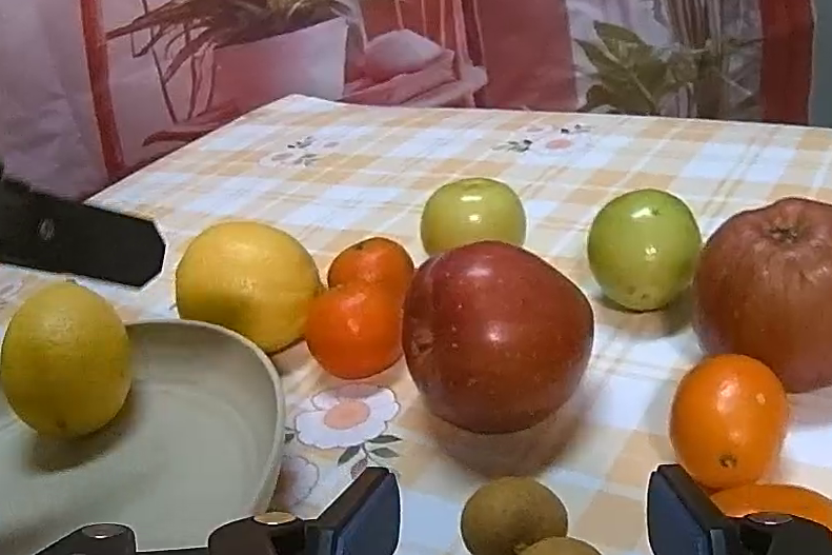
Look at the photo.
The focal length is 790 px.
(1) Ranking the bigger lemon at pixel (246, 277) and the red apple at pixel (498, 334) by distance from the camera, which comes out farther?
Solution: bigger lemon
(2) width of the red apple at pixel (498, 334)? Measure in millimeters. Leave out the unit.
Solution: 61
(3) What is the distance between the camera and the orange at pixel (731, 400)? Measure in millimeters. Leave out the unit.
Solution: 209
